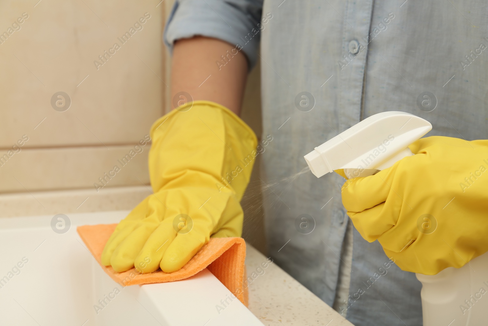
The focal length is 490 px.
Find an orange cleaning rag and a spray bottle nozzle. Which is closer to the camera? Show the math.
Orange cleaning rag: pixel (205, 257), depth ~ 50.6 cm
Spray bottle nozzle: pixel (368, 145), depth ~ 43.6 cm
Comparison: 43.6 < 50.6
Answer: spray bottle nozzle
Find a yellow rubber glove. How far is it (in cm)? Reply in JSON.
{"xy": [186, 188], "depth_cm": 60.2}
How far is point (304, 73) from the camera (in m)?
0.705
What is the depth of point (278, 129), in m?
0.764
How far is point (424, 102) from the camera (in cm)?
61.3
